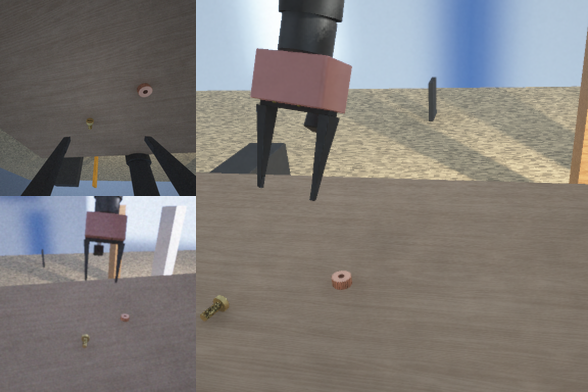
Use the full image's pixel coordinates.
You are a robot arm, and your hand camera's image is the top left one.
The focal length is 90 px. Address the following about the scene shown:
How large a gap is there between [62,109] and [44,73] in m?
0.09

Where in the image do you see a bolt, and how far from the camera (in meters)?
[90,123], 0.225 meters

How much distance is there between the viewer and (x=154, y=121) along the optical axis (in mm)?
233

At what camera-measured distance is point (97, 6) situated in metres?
0.12

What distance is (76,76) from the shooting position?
6.75 inches

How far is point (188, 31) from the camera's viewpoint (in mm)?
123

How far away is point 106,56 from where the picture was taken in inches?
5.84

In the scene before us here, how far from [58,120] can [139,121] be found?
0.691 ft

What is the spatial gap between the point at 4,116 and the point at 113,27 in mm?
340

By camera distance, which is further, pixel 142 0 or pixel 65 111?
pixel 65 111

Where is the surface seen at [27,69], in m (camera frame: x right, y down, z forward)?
(-0.127, -0.051, 0.170)

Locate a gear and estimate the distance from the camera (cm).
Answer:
(143, 88), 16.5 cm

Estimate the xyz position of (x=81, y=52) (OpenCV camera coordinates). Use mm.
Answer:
(-26, -71, 147)

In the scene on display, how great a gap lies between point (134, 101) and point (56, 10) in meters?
0.19

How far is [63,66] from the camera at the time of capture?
6.38 inches

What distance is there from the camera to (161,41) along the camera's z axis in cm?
13.2

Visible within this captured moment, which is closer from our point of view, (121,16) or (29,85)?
(121,16)

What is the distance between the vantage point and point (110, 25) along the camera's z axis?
0.12 meters
